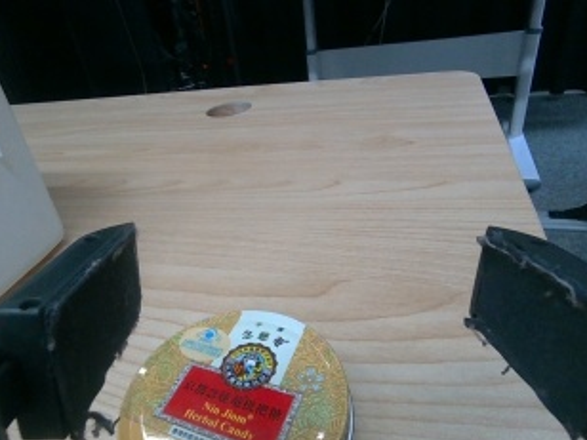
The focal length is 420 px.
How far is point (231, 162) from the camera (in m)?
0.32
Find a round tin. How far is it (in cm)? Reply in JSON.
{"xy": [239, 395], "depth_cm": 12.4}
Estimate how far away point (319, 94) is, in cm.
44.0
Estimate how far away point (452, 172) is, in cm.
26.1
